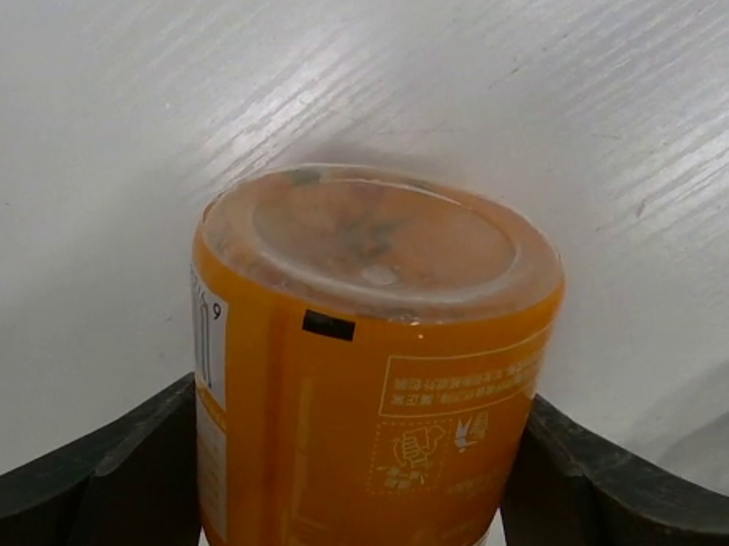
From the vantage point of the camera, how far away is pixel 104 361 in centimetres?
17.4

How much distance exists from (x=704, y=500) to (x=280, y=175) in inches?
4.08

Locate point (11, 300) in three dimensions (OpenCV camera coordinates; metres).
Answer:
(-0.097, 0.008, 0.172)

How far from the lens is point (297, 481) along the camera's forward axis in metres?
0.093

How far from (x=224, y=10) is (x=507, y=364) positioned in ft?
0.340

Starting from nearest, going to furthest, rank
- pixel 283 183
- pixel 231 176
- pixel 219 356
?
pixel 219 356 → pixel 283 183 → pixel 231 176

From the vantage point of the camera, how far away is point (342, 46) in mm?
144

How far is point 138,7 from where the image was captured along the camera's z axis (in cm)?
14.6

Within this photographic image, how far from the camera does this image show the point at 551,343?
0.158m

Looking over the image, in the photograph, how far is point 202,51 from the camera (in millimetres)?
148

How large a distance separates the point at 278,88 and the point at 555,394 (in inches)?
4.09

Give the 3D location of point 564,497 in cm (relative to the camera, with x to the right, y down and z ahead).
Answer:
(2.8, 3.2, 8.5)

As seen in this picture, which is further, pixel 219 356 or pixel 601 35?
pixel 601 35

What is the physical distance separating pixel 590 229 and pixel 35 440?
0.168m

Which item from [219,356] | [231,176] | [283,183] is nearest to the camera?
[219,356]

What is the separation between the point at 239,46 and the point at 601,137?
85mm

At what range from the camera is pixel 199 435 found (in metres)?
0.110

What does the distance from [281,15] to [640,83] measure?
8.1 cm

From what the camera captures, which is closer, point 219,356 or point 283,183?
point 219,356

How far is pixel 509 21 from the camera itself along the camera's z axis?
5.45 inches

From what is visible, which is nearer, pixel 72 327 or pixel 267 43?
pixel 267 43

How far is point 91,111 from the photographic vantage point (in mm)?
155

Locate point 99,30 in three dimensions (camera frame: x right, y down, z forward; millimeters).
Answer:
(-61, -56, 149)
